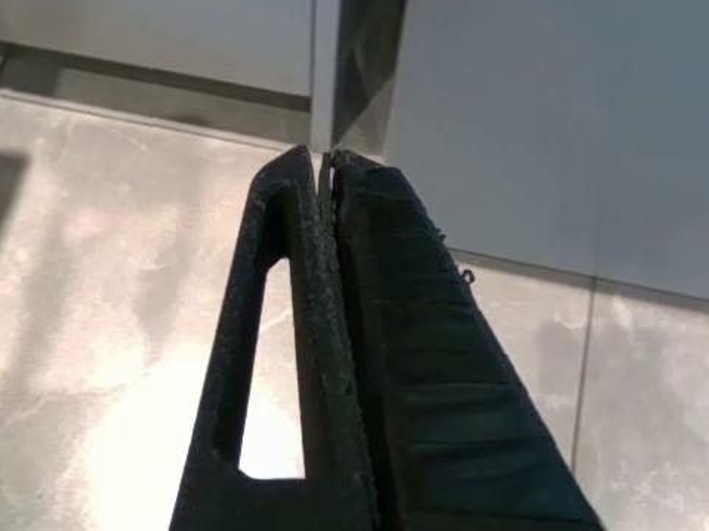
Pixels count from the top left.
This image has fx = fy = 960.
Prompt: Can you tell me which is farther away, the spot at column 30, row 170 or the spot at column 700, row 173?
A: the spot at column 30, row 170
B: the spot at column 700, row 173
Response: A: the spot at column 30, row 170

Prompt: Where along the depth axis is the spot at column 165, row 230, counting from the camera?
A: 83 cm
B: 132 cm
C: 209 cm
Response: A: 83 cm

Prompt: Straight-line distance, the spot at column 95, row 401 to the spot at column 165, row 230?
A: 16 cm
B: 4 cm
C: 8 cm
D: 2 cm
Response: A: 16 cm

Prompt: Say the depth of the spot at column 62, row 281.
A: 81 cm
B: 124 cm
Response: A: 81 cm

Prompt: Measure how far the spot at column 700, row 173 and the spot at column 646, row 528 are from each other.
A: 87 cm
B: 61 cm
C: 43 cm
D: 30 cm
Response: D: 30 cm

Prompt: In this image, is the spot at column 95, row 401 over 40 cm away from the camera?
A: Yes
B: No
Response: A: Yes

